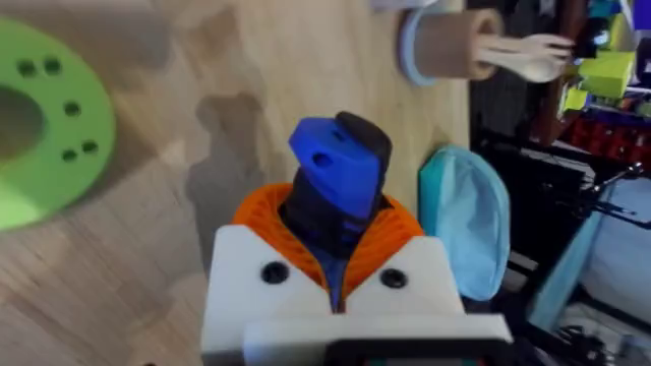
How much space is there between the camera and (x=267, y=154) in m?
0.265

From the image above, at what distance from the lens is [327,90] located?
0.291 metres

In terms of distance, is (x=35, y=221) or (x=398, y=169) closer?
(x=35, y=221)

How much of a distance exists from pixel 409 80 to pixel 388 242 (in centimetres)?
25.6

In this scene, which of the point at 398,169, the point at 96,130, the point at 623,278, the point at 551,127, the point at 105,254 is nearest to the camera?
the point at 96,130

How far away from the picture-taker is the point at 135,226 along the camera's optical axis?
8.36 inches

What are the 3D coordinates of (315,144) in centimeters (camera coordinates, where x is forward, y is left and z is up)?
(15.2, 0.6, 1.3)

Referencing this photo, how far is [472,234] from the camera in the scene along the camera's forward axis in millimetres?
443

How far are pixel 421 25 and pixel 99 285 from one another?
0.307 m

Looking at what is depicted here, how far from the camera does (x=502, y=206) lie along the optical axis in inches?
15.67

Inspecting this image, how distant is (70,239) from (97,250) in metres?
0.015

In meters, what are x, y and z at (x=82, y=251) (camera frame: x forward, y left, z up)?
(0.196, 0.130, -0.039)

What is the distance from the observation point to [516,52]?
322 mm

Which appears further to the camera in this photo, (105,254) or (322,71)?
(322,71)

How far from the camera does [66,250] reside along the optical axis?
0.190 metres

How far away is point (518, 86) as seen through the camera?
278.9 centimetres

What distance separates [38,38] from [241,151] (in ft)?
0.404

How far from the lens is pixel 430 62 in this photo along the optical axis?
331 mm

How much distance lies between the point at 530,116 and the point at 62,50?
341.5 cm

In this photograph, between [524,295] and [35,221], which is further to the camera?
[524,295]

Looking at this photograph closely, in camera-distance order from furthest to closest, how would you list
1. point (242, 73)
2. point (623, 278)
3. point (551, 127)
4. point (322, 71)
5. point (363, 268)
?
point (623, 278) > point (551, 127) > point (322, 71) > point (242, 73) > point (363, 268)

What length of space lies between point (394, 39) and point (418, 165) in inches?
5.96

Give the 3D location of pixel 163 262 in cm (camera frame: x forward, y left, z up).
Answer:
(23.1, 10.4, -5.3)
